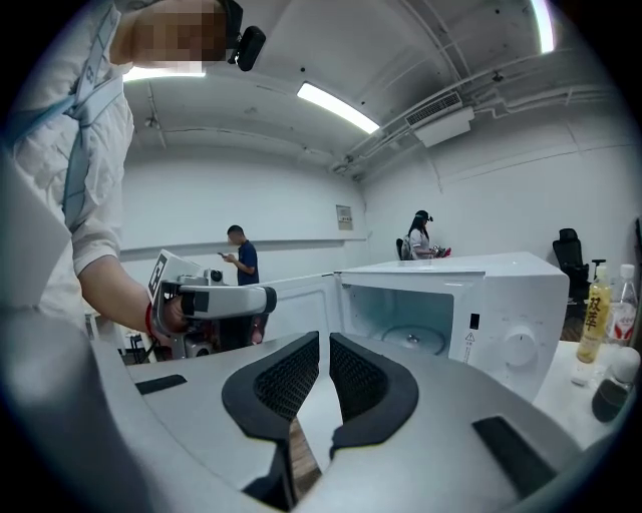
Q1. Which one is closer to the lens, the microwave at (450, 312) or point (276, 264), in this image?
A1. the microwave at (450, 312)

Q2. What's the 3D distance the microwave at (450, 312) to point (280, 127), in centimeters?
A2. 297.3 cm

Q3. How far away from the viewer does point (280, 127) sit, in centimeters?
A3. 196.7 cm

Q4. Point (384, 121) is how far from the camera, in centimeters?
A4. 198.1 cm

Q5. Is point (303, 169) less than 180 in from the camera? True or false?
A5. true

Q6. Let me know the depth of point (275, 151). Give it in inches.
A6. 93.9 in

